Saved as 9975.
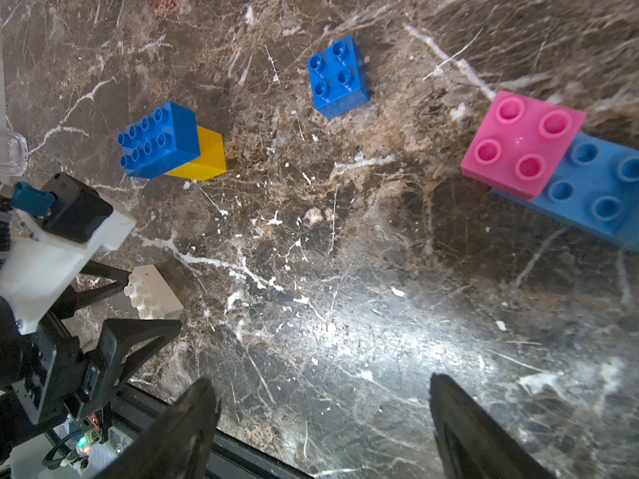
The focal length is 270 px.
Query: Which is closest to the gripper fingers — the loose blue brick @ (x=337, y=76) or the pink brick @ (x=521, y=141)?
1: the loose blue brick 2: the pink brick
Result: 2
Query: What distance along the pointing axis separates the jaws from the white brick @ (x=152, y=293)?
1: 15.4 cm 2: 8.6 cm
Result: 1
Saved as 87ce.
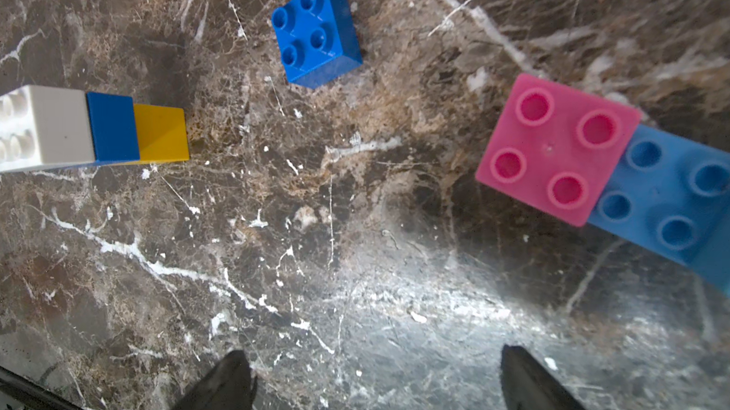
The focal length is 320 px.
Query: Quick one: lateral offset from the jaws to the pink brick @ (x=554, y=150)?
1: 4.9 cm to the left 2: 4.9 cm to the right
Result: 2
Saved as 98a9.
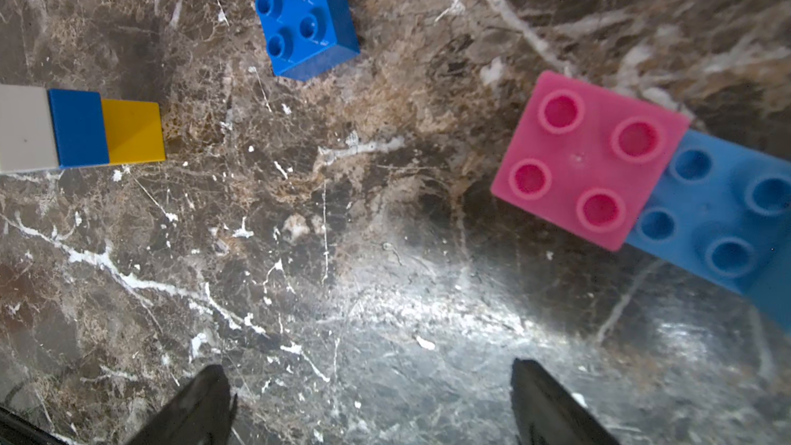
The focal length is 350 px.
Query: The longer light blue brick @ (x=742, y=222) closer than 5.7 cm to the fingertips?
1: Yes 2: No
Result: 2
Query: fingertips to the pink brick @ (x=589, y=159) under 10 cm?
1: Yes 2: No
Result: 1
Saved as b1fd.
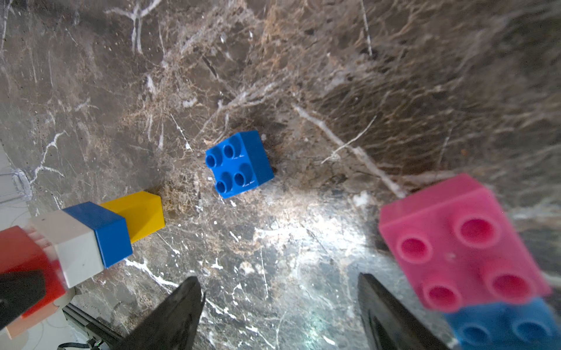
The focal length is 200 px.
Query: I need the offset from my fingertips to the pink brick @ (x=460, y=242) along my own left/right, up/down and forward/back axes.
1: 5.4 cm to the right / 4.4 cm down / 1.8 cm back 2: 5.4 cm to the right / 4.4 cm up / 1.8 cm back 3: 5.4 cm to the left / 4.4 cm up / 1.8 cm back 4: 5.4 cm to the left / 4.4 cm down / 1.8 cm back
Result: 2
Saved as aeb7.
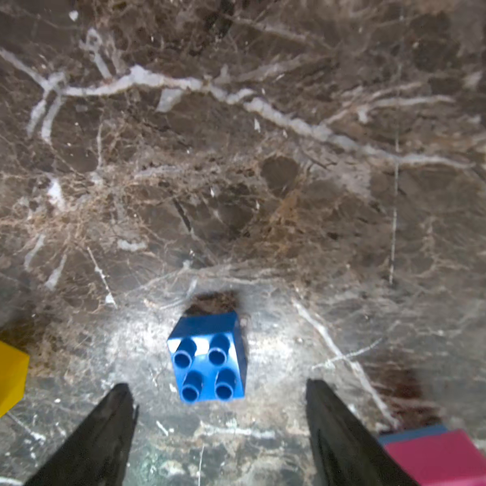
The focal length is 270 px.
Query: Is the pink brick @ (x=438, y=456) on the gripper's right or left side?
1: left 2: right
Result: 2
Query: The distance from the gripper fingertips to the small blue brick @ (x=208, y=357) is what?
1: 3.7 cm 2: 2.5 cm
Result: 2
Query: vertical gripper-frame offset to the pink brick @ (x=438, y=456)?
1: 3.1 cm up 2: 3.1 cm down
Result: 2
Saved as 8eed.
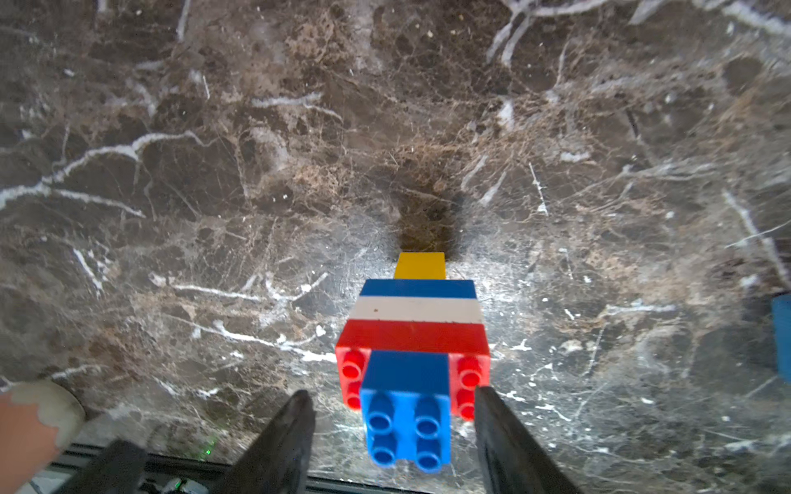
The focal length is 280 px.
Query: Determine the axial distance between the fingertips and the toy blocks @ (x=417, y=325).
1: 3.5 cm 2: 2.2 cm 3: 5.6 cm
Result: 1
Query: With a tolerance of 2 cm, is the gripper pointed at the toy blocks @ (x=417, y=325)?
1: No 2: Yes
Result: 2
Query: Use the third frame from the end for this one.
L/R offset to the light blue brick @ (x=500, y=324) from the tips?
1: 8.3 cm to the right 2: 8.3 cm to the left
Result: 1
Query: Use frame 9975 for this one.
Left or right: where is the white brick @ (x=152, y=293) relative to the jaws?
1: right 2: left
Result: 2
